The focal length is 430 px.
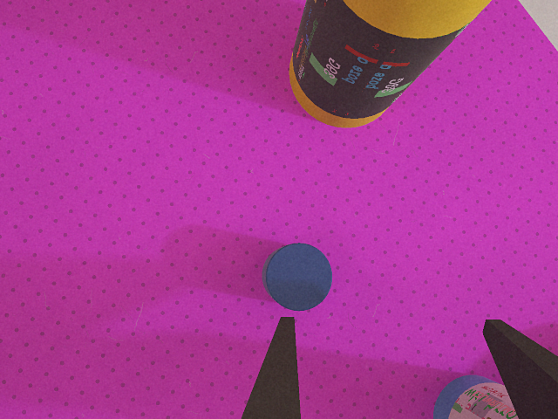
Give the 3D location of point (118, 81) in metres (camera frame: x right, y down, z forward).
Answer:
(-0.082, -0.065, 0.221)

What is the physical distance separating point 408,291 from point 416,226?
0.110 feet

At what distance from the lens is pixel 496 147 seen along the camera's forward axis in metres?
0.236

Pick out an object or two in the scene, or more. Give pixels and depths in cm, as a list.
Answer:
- cylinder (297,276): 18.8 cm

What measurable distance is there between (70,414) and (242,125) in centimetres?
16.0

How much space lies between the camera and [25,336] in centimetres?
20.1

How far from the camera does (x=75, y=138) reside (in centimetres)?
21.5

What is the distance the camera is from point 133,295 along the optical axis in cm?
20.8

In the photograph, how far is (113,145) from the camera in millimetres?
216

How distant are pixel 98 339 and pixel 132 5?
6.67 inches

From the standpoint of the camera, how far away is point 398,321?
21.9 cm

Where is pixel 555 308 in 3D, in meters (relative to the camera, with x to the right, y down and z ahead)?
(0.146, 0.052, 0.228)

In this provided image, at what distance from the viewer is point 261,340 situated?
21.1cm

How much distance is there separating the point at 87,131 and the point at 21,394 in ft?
0.415

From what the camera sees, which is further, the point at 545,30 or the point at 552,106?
the point at 545,30

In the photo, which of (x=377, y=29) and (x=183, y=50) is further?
(x=183, y=50)

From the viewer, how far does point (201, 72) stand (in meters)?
0.226

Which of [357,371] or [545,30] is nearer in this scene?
[357,371]
